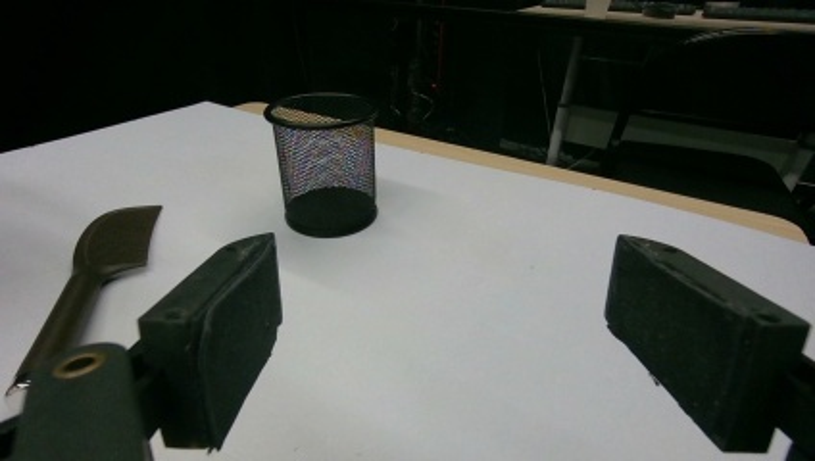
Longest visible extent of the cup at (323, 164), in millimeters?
124mm
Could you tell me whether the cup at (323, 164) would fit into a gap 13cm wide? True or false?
true
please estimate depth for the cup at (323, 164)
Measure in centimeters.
31.4cm
